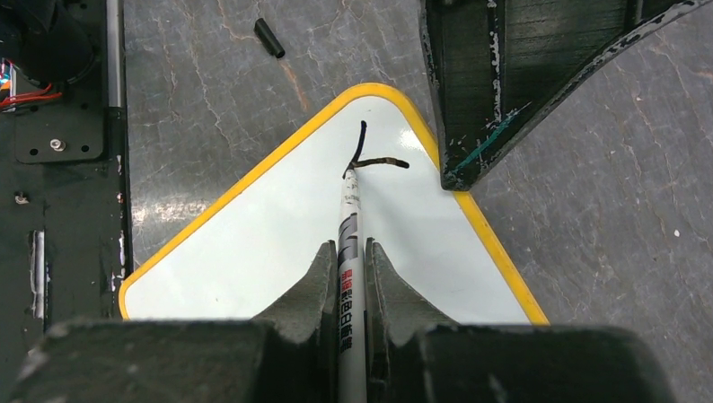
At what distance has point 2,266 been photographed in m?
0.317

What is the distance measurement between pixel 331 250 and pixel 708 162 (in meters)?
0.524

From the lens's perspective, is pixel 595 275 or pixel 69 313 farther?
pixel 595 275

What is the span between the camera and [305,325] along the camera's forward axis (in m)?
0.072

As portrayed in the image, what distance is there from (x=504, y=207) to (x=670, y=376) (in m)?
0.239

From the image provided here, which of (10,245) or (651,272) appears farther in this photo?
(651,272)

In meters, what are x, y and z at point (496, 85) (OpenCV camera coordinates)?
(0.050, -0.041, 0.138)

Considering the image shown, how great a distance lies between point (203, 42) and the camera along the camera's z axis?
38.5 cm

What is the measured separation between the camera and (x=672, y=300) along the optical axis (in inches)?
15.82

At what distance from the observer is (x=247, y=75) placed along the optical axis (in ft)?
1.260

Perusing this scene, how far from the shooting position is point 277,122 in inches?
14.92

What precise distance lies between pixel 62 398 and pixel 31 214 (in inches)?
15.33

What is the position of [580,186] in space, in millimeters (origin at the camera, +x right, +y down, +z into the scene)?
(240, -16, 413)

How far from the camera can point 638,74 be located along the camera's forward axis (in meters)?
0.454

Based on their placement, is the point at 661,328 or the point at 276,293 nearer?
the point at 276,293

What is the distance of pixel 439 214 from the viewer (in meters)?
0.178

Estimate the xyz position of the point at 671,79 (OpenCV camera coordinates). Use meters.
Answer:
(0.376, -0.146, 0.459)

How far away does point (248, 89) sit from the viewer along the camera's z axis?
1.251 feet

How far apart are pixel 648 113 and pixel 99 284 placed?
0.595 metres

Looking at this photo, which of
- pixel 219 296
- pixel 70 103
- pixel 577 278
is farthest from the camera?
pixel 577 278

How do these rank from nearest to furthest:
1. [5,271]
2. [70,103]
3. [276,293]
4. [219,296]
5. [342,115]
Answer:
[342,115]
[276,293]
[219,296]
[5,271]
[70,103]

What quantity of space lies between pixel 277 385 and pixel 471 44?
0.130 meters

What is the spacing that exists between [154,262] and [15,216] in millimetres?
158
